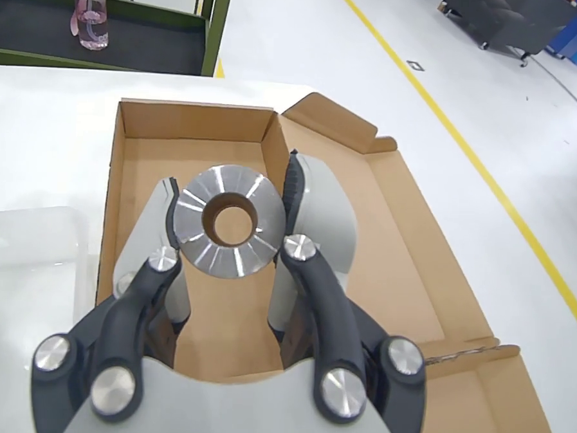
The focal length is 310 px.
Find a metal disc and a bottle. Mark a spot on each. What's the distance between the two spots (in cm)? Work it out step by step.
Metal disc: at (205, 245), depth ≈ 11.0 cm
Bottle: at (88, 21), depth ≈ 77.1 cm
Difference across the image ≈ 57.7 cm
Depth difference = 77.1 − 11.0 = 66.1 cm
Total distance = √(difference across the image² + depth difference²) = √(57.7² + 66.1²) = 87.7 cm
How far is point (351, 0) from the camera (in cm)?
265.4
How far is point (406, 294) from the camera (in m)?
0.385
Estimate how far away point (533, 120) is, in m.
2.281
